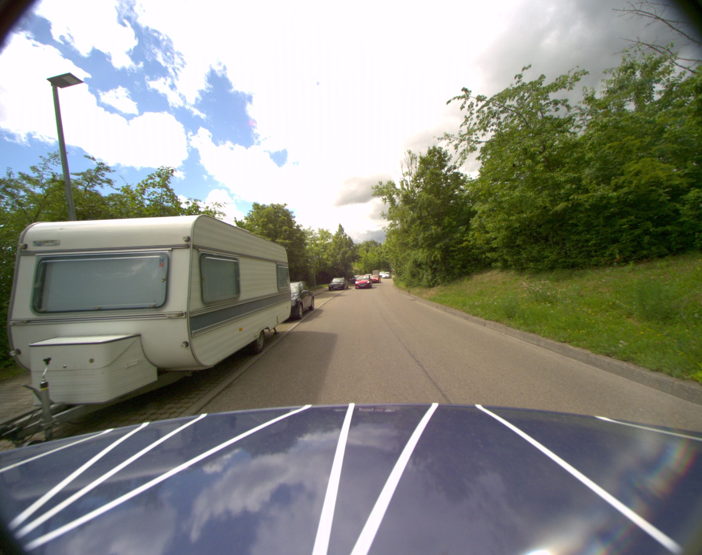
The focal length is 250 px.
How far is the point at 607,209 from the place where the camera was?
6709mm

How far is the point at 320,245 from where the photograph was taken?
42328 millimetres

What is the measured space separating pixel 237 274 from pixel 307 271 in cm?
2798

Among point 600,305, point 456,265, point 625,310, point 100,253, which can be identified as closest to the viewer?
point 100,253

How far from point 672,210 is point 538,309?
3.57 meters

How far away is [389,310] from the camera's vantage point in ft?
39.7

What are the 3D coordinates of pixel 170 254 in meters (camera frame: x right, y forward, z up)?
(-2.15, 2.91, 0.30)

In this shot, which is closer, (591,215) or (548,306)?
(548,306)

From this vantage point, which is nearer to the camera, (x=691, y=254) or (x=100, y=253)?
(x=100, y=253)

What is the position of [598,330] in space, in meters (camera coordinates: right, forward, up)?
(4.68, 4.68, -0.95)

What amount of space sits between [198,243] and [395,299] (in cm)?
1490

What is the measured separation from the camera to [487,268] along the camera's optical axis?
13.4 metres

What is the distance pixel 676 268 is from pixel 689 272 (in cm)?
49

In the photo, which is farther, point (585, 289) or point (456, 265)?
point (456, 265)

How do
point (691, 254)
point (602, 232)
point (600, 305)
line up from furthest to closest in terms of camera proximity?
point (602, 232)
point (691, 254)
point (600, 305)

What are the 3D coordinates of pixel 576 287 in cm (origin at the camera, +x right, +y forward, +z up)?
(640, 705, -20)

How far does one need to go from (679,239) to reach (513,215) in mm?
4324

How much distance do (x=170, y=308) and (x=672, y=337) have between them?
7278 mm

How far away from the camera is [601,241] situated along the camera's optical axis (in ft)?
23.2

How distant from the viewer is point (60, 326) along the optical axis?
9.48 ft

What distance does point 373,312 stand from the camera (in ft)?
38.8

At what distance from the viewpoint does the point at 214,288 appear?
358cm

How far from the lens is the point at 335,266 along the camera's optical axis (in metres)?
44.4
